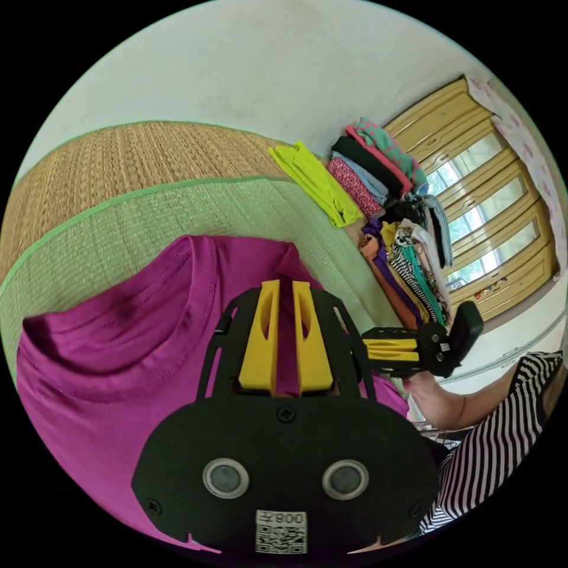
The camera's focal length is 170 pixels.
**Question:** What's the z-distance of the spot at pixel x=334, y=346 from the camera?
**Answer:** Approximately 7.7 centimeters.

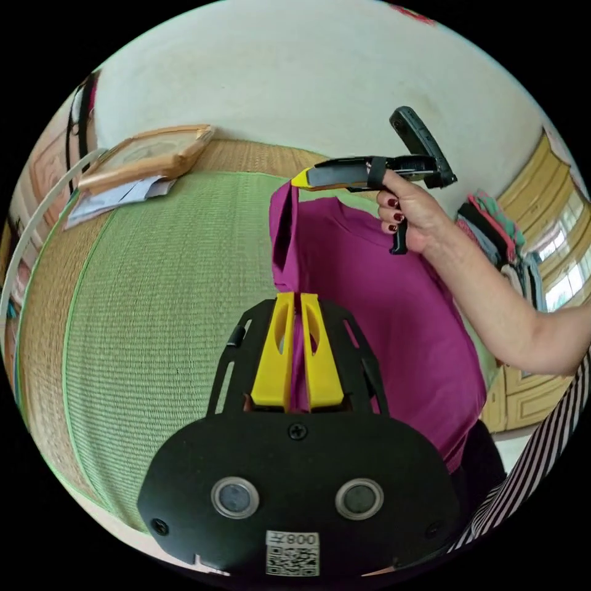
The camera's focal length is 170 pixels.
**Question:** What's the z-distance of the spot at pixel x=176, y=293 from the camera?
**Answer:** Approximately 19.1 centimeters.

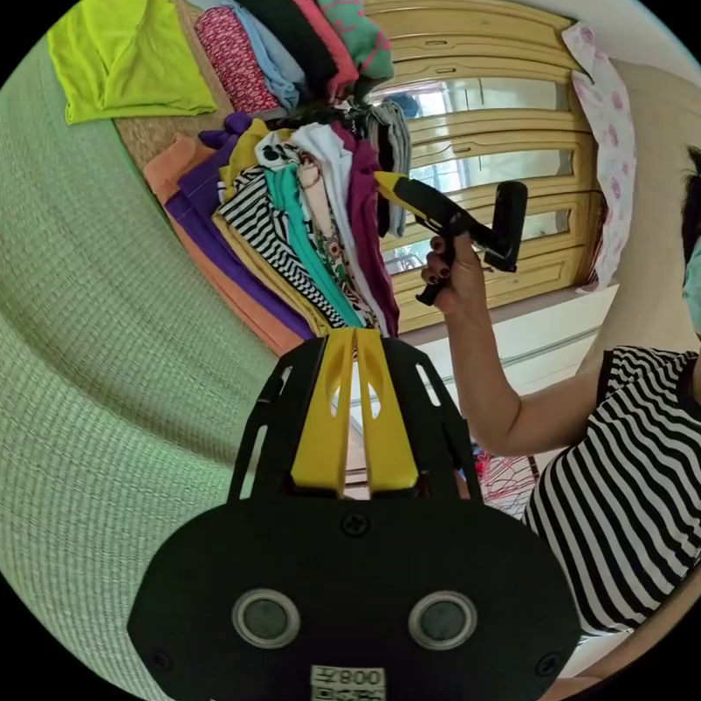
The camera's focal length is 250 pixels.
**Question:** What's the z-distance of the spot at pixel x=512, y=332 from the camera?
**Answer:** Approximately 159.3 centimeters.

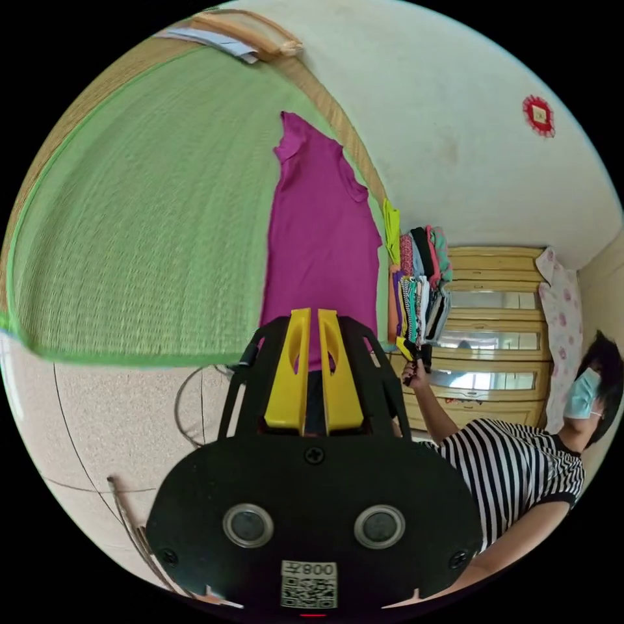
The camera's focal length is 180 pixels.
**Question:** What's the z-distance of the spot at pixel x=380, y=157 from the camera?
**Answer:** Approximately 68.4 centimeters.

